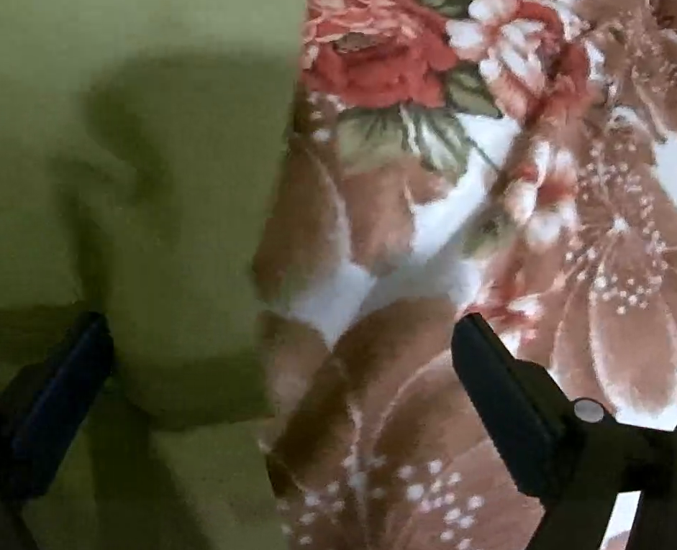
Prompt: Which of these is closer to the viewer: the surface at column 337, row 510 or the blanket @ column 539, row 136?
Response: the surface at column 337, row 510

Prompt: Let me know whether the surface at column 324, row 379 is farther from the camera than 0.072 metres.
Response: yes

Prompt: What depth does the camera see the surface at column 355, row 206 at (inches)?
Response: 7 inches

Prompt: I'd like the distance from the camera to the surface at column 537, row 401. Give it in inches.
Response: 3 inches

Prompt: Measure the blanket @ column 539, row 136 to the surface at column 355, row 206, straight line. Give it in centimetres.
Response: 12 centimetres

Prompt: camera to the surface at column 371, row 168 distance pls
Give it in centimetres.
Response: 18 centimetres

